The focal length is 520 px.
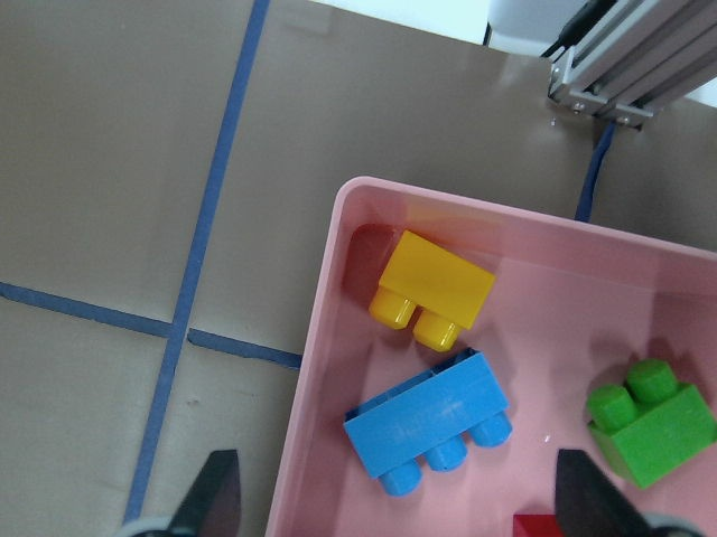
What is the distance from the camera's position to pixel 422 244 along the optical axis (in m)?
0.319

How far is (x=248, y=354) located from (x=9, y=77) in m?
0.247

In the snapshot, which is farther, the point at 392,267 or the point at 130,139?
the point at 130,139

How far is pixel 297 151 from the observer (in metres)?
0.353

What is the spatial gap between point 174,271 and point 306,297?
0.090m

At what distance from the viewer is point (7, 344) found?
0.344 m

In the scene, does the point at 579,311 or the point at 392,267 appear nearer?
the point at 392,267

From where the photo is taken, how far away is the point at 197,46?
353 millimetres

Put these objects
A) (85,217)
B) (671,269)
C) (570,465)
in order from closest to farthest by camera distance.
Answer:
(570,465)
(671,269)
(85,217)

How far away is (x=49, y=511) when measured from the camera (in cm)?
34.2

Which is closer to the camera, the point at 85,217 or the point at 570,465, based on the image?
the point at 570,465

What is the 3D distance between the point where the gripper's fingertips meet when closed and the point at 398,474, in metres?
0.169

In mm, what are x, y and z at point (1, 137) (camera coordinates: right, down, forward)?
(-242, -90, 348)

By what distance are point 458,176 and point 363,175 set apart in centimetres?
6.5

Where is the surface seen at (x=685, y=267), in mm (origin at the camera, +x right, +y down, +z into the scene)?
(175, -1, 280)

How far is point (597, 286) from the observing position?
353 millimetres

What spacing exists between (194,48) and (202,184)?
93 millimetres

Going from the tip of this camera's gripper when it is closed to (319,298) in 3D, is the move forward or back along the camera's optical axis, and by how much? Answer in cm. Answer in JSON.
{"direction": "forward", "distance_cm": 8.8}

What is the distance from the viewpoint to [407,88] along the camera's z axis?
356 millimetres

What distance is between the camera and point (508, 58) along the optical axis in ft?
1.171

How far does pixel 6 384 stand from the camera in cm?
34.3

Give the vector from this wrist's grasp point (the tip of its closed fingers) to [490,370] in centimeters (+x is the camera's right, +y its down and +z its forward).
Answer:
(6.6, 0.4, 15.8)

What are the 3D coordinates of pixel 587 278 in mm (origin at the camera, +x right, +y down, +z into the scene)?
(154, 5, 353)

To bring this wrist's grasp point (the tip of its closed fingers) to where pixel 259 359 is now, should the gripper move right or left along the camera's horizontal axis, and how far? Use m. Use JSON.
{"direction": "left", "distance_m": 0.081}

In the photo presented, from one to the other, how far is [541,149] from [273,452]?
0.274 meters

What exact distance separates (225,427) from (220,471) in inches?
9.06

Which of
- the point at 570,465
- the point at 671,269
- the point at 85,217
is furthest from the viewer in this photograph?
the point at 85,217
